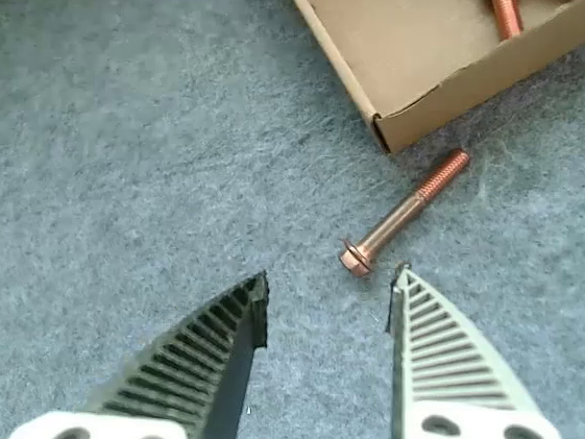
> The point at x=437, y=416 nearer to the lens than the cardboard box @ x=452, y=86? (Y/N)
Y.
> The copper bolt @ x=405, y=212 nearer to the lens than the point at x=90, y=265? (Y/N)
Y.
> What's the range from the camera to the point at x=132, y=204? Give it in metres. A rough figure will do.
Roughly 0.28 m from the viewpoint.
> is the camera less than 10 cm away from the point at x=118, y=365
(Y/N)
N.
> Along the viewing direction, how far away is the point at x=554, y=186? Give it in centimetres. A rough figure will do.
It's about 20 cm away.
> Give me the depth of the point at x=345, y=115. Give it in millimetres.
Roughly 242 mm from the viewpoint.
